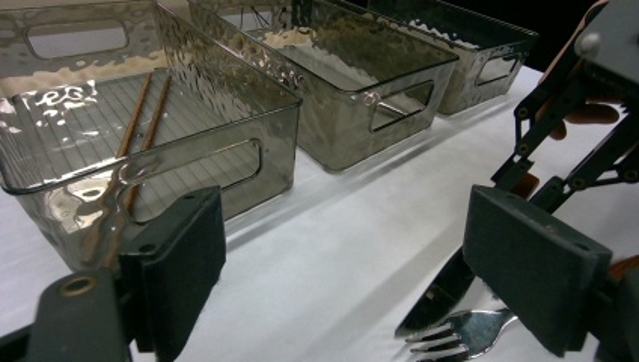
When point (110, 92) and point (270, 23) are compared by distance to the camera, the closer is point (110, 92).
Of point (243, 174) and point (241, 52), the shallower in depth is point (243, 174).
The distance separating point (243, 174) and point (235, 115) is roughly 60 mm.
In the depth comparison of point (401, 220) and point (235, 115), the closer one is point (401, 220).
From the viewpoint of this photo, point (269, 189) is 238 mm away.
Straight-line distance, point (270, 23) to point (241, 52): 178 mm.
